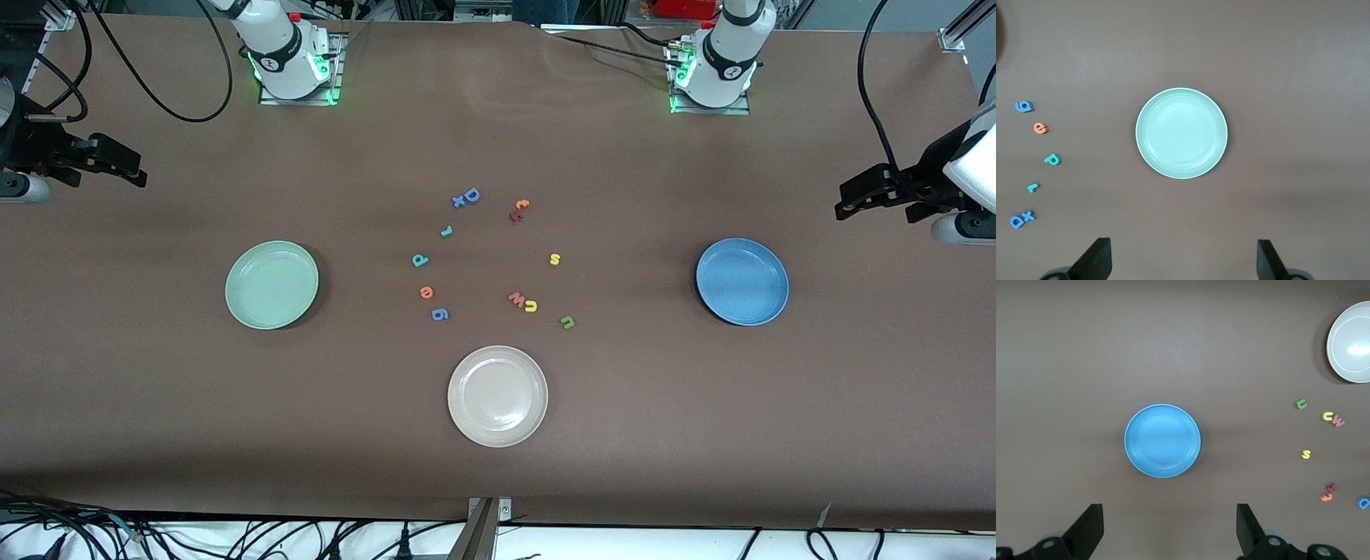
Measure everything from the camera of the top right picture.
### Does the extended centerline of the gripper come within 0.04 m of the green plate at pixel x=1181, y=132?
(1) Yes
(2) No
(2)

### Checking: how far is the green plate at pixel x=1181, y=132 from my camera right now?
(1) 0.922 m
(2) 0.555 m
(2)

